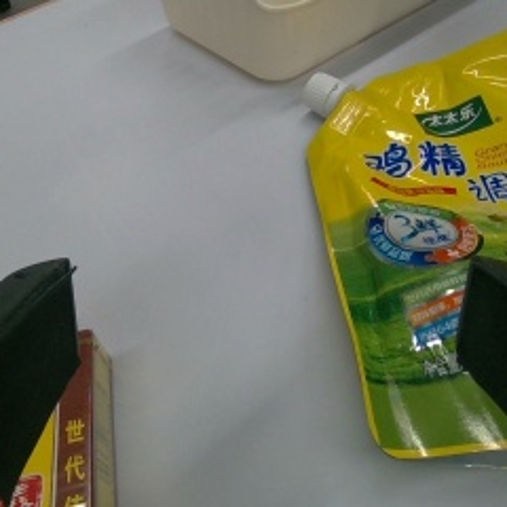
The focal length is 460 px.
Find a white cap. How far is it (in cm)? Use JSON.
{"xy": [324, 89], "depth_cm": 23.7}
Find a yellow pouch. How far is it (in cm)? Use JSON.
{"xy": [489, 153], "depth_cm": 20.9}
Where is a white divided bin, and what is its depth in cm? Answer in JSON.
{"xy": [275, 36], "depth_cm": 24.5}
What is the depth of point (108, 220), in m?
0.224
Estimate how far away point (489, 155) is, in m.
0.208
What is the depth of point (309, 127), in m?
0.250
